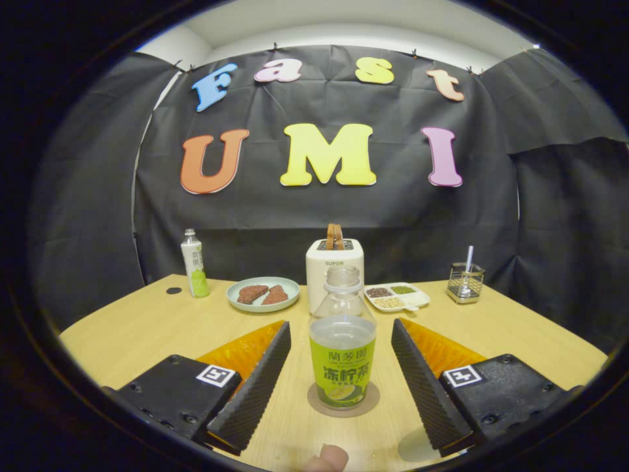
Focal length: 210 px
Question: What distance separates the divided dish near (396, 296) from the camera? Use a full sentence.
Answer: The camera sees the divided dish near (396, 296) at a depth of 49 cm.

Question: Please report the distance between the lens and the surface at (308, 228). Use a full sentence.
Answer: The picture puts the surface at (308, 228) at a depth of 73 cm.

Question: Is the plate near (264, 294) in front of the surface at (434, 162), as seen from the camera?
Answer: Yes

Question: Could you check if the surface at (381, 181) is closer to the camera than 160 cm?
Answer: Yes

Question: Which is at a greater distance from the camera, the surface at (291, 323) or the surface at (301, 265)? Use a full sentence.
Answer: Of the surface at (291, 323) and the surface at (301, 265), the more remote from the camera is the surface at (301, 265).

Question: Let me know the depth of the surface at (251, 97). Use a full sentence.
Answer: The camera sees the surface at (251, 97) at a depth of 71 cm.

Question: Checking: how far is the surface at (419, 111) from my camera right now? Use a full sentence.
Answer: The surface at (419, 111) sits 68 cm from the camera.

